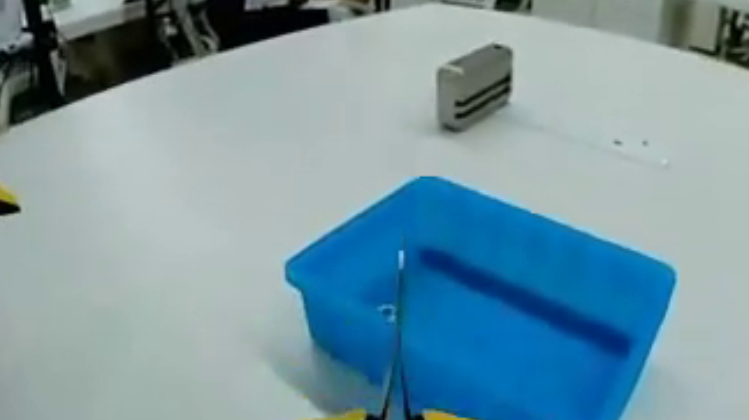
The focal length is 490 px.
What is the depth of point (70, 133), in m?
0.543
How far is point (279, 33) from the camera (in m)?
2.094
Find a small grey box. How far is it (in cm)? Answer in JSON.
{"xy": [471, 87], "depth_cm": 48.9}
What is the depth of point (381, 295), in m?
0.288
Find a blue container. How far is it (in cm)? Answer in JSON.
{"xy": [534, 319], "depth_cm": 26.7}
